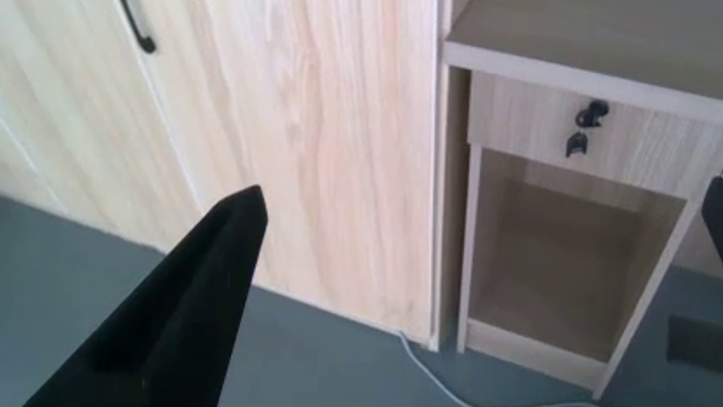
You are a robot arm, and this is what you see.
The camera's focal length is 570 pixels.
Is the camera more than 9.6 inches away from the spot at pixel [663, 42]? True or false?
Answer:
true
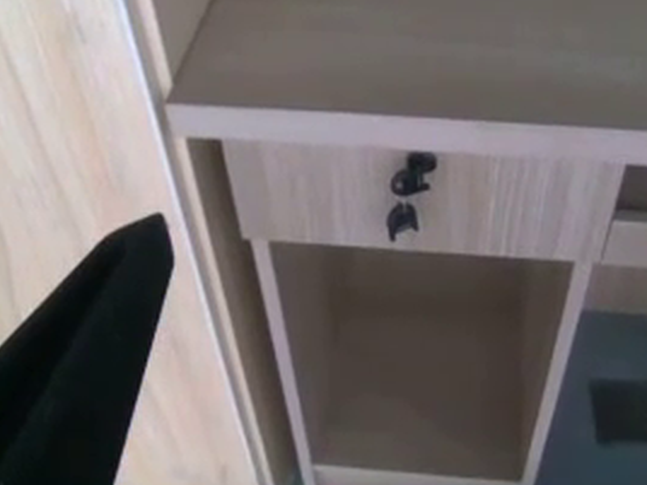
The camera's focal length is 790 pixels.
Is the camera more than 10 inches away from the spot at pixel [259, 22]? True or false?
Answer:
true
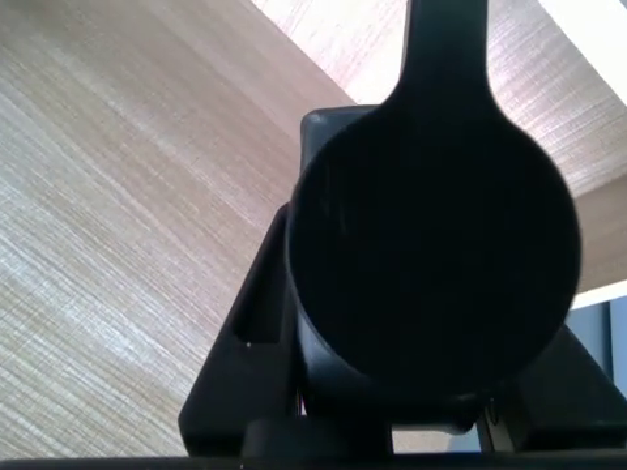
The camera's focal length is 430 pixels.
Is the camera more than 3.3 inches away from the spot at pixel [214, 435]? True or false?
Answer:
false
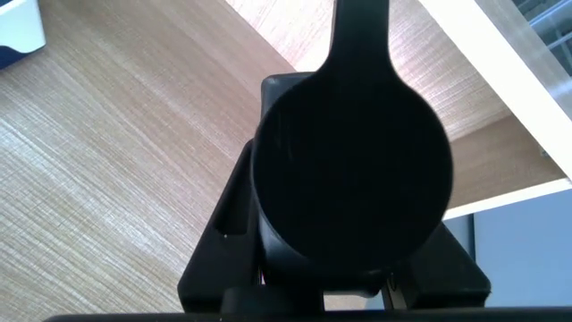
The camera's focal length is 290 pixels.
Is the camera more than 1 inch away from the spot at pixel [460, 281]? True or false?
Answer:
true
